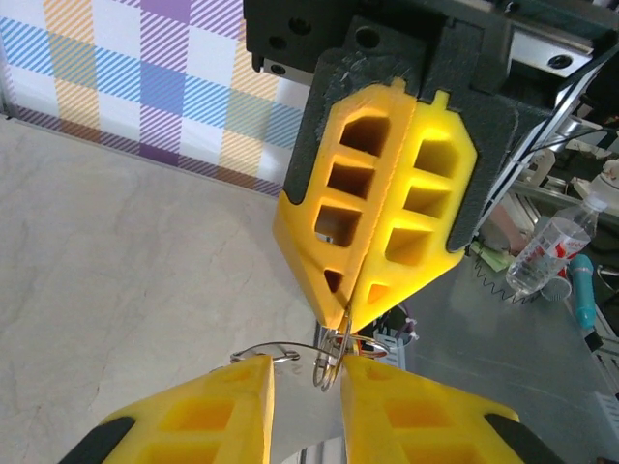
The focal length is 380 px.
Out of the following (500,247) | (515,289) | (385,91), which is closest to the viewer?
(385,91)

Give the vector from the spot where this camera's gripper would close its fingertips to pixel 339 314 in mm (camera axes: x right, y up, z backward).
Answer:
(9, 14, -8)

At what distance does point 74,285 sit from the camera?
504mm

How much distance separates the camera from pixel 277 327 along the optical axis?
1.779 feet

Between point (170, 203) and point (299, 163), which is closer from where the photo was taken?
point (299, 163)

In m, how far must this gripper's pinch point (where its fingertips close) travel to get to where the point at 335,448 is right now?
0.406

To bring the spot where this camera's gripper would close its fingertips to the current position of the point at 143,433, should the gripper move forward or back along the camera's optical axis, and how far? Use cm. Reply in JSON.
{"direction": "back", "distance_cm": 3.3}

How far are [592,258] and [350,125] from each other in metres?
3.213

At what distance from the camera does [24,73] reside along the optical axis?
0.754 meters

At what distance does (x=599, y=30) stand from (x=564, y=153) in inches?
51.19

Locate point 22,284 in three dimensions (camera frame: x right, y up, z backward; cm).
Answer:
(-36.3, -6.6, -48.5)

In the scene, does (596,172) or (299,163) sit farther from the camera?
(596,172)

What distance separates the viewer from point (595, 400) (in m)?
0.597

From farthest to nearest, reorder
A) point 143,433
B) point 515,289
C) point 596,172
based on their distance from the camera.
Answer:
point 596,172 > point 515,289 > point 143,433

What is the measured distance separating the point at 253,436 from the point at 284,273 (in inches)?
22.08

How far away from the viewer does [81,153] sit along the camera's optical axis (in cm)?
71.7

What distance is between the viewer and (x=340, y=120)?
0.089m

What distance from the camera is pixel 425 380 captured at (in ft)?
0.251

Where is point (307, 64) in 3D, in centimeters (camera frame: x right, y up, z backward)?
(0.1, 5.6, -12.5)

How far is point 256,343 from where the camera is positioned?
1.682 ft

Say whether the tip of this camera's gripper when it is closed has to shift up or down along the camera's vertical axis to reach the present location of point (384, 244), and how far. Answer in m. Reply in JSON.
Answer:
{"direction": "up", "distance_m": 0.032}

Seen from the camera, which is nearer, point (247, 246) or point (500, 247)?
point (247, 246)

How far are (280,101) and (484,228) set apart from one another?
0.510 m

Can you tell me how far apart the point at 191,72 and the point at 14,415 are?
1.964 feet

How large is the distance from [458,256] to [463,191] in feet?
0.054

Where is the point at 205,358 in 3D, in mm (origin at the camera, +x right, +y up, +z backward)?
(-124, -158, -478)

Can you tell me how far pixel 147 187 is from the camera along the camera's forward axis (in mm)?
694
